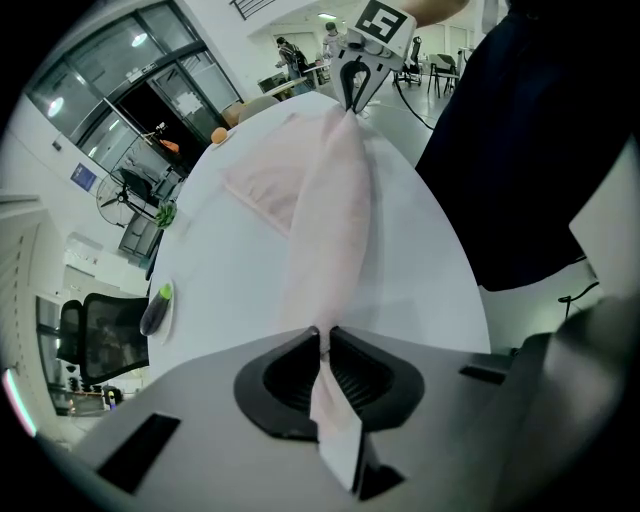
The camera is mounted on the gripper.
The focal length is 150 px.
What's the camera depth reading for the spot at (187,280)?
Answer:
Maybe 23.6 cm.
How far is the spot at (200,285) from where the picture was taken?
Answer:
It's about 21.9 cm away.
The spot at (291,230) or the spot at (413,265), farther from camera?
Answer:
The spot at (291,230) sits farther back.
The spot at (270,335) vs the spot at (396,322), which is nearer the lens?
Answer:
The spot at (396,322), it seems.
I'm checking: the spot at (257,340) further than 30 cm from the camera? (yes/no)
Answer:
no
